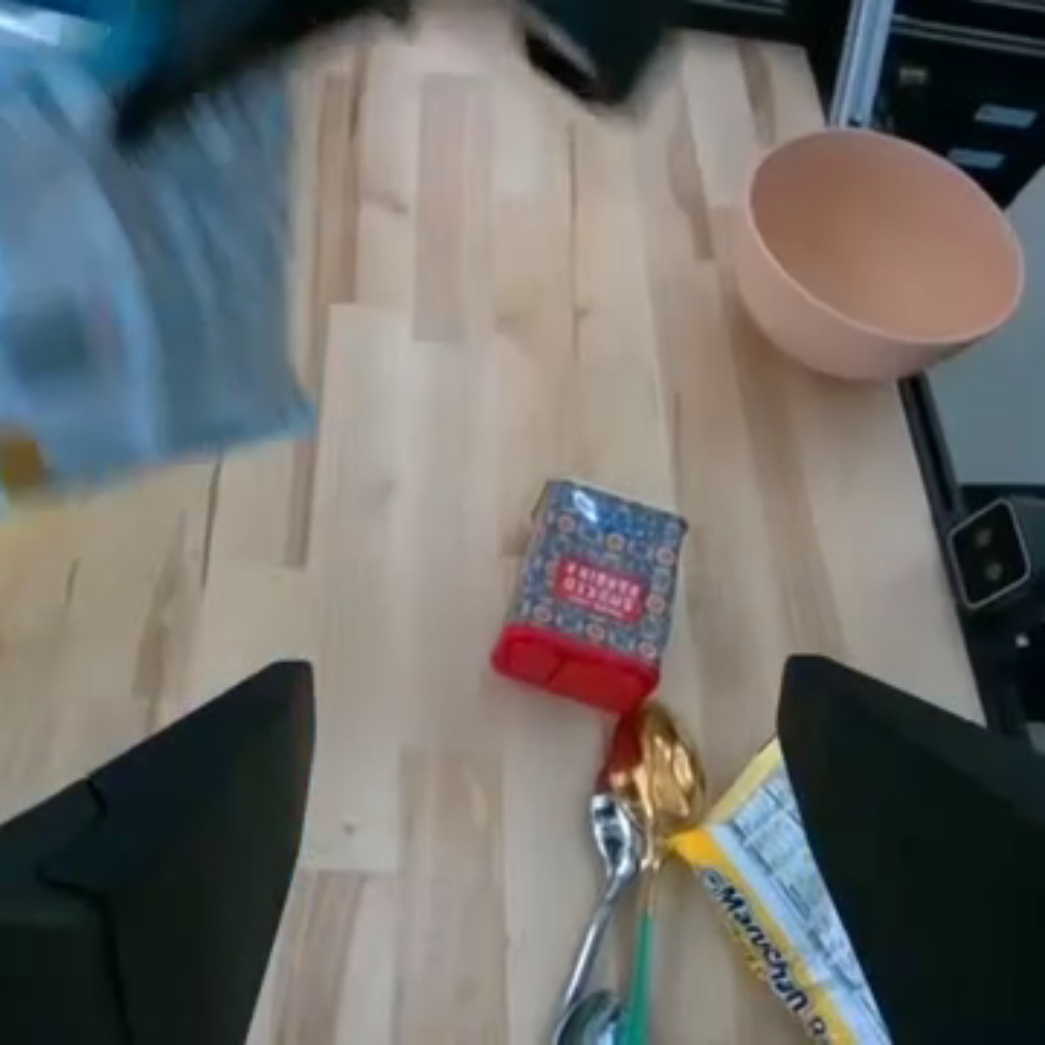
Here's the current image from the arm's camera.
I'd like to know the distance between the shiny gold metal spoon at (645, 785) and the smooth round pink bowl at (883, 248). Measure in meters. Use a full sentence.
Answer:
The shiny gold metal spoon at (645, 785) and the smooth round pink bowl at (883, 248) sit about 0.345 meters from each other.
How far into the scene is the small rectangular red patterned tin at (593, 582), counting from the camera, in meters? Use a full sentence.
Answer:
Along the camera's viewing axis, the small rectangular red patterned tin at (593, 582) is 0.392 meters out.
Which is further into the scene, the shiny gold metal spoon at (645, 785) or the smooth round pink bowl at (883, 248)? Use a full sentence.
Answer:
In this photo, of the shiny gold metal spoon at (645, 785) and the smooth round pink bowl at (883, 248), the more distant one is the smooth round pink bowl.
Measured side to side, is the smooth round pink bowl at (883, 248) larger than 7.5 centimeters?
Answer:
yes
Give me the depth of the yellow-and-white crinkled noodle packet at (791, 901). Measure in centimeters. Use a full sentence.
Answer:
The yellow-and-white crinkled noodle packet at (791, 901) is at a depth of 35.0 centimeters.
